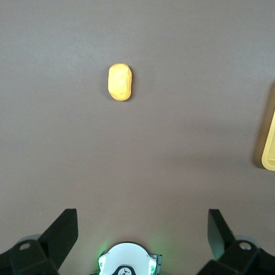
<question>Estimate the camera's range to the surface at <186, 207>. (Unit: millimeters)</question>
<answer>Around 668 mm.</answer>
<question>please estimate depth for the surface at <110, 121>
(Unit: millimeters)</question>
<answer>Around 631 mm.</answer>
<question>Which of these is closer to the viewer: the surface at <12, 206> or the surface at <170, 129>?</question>
<answer>The surface at <170, 129>.</answer>
<question>distance camera the surface at <13, 153>
(Unit: millimeters)</question>
<answer>Around 680 mm.</answer>
<question>What distance is the surface at <195, 179> from the camera at (millimeters)?</question>
<answer>Around 645 mm.</answer>
<question>the depth at the surface at <44, 96> (millimeters)?</question>
<answer>Around 634 mm.</answer>
